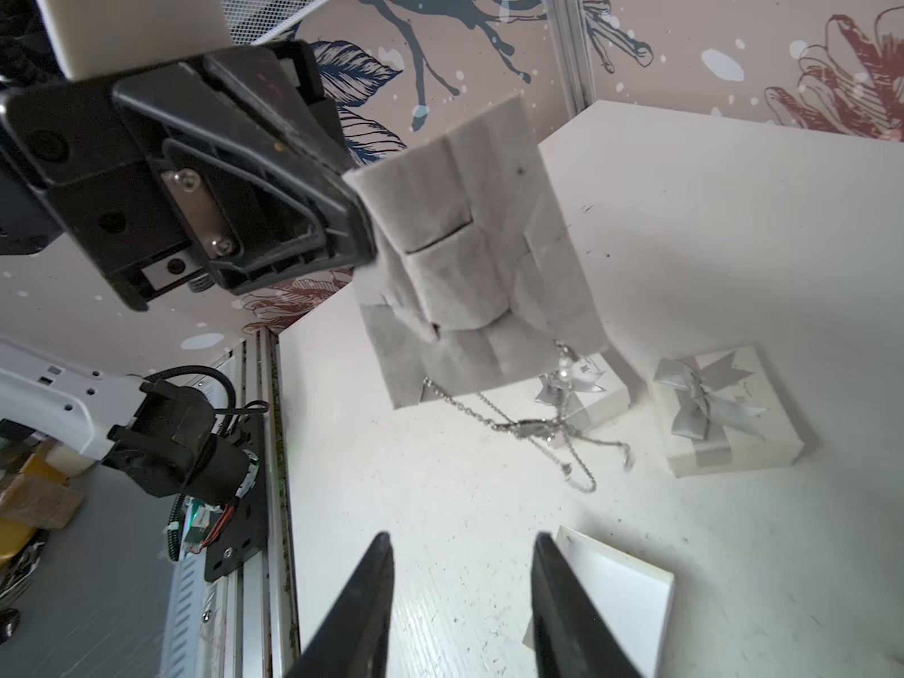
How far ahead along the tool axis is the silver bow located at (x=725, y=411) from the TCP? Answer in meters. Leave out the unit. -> 0.145
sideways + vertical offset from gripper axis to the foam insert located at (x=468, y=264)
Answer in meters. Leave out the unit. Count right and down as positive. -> [0.001, -0.060]
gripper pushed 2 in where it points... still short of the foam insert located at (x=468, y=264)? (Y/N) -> N
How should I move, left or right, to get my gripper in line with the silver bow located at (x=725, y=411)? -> right
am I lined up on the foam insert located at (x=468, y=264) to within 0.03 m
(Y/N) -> N
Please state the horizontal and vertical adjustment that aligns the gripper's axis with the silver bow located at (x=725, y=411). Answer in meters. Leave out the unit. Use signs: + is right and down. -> [0.175, 0.068]
